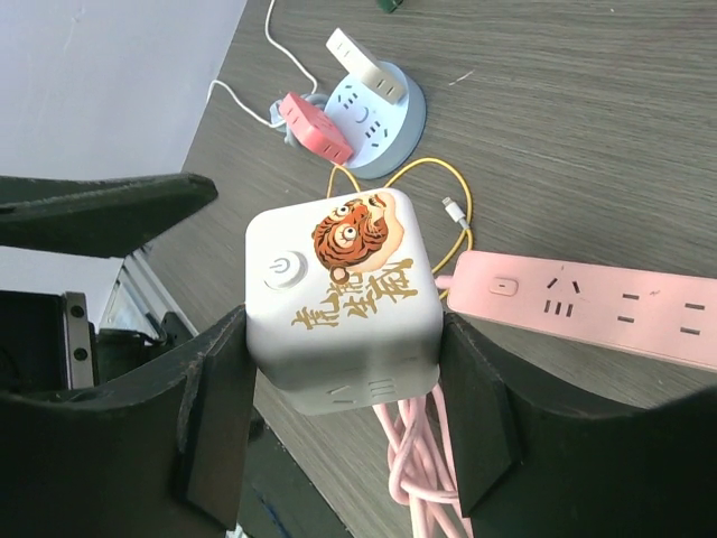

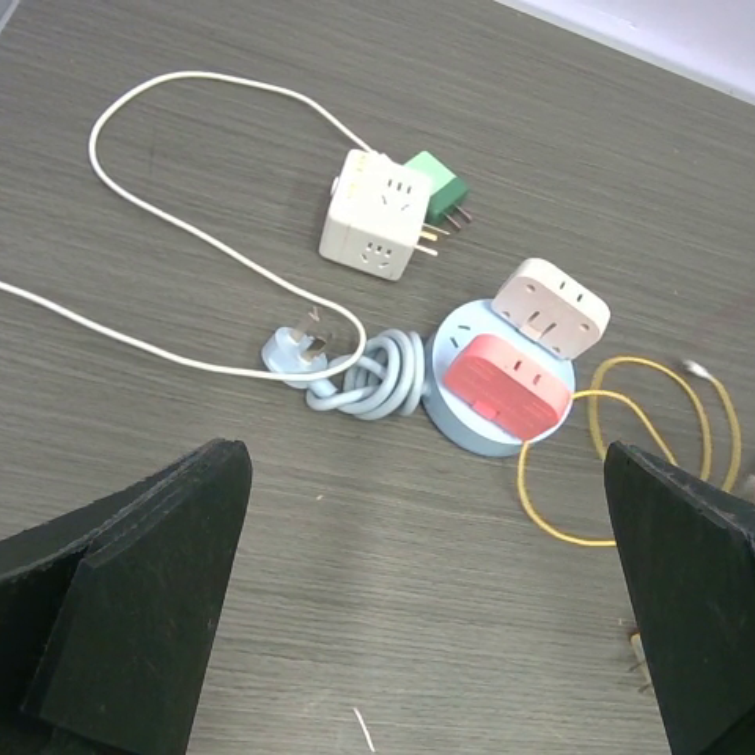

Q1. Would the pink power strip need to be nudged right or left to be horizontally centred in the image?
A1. left

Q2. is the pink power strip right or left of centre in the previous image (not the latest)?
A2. right

